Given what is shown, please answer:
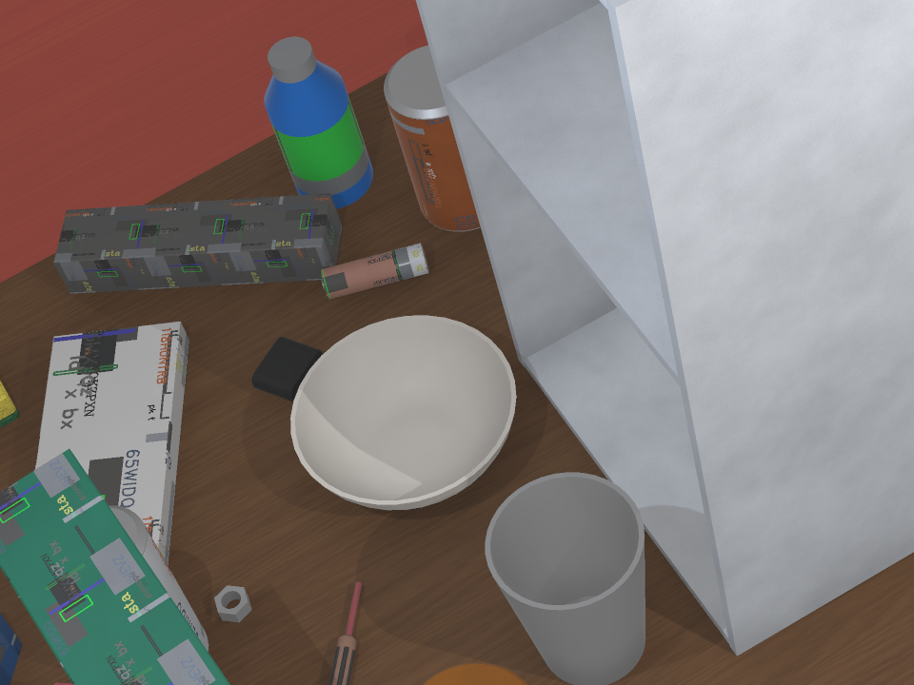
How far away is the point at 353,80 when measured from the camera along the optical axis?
6.197 feet

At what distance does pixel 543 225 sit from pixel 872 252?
1.036 feet

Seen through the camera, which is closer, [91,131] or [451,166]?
[451,166]

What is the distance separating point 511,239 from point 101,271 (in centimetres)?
33.1

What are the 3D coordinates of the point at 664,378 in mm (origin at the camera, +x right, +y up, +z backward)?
(130, -22, -1392)

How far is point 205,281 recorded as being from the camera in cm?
151.6

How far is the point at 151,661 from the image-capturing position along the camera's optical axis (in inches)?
38.49

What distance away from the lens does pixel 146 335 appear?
4.844ft

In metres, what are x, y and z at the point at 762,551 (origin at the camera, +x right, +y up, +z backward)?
(0.166, -0.114, -1.207)

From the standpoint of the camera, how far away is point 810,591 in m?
1.264

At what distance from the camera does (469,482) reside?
133.9cm

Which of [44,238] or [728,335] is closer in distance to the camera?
[728,335]

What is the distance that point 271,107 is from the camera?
1480 millimetres

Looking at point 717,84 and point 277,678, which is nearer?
point 717,84

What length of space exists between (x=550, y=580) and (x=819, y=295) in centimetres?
30.2

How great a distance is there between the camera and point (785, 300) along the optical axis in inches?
41.57

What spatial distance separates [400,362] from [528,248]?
131 millimetres
